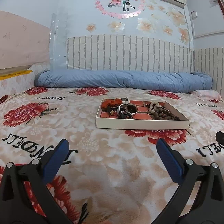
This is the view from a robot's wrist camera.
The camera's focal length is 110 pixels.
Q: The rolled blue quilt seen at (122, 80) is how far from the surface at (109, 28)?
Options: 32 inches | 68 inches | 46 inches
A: 32 inches
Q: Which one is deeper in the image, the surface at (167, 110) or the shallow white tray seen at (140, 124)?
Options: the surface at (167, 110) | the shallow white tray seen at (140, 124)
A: the surface at (167, 110)
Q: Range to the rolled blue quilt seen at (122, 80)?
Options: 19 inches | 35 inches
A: 35 inches
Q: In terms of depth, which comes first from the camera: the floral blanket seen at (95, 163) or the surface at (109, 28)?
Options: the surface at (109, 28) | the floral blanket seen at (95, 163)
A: the floral blanket seen at (95, 163)
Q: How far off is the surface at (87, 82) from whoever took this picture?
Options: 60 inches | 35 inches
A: 35 inches
